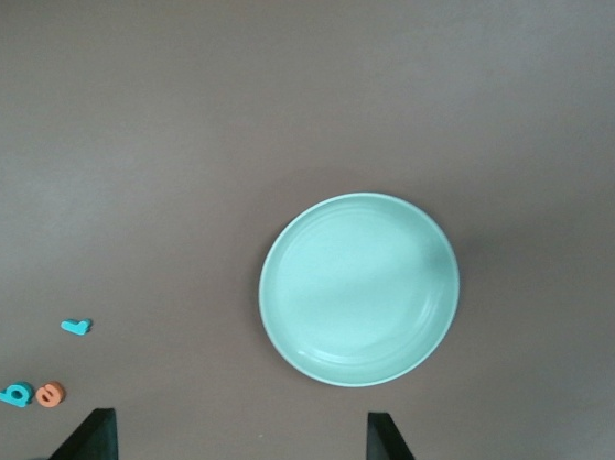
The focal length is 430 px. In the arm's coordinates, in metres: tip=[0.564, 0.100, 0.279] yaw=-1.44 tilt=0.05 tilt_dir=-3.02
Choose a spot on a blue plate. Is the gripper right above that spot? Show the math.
Blue plate: pixel (360, 283)
Spot straight below the gripper: (260, 283)
Gap right in the picture ≈ 0.102 m
Gap up in the picture ≈ -0.005 m
Picture right, in the arm's axes = (cos(yaw), sin(yaw)) = (cos(-1.44), sin(-1.44)) = (0.130, -0.991)
Picture up, in the arm's axes = (-sin(yaw), cos(yaw)) = (0.991, 0.130)
Move = gap right × picture right + gap up × picture up = 0.102 × (0.130, -0.991) + (-0.005) × (0.991, 0.130) = (0.008, -0.102) m
New position = tip + move = (0.564, 0.100) + (0.008, -0.102) = (0.572, -0.002) m
Distance to move = √(0.008² + (-0.102)²) = 0.102 m
Lined up (within 0.02 m)? 0.102 ≥ 0.02, so no
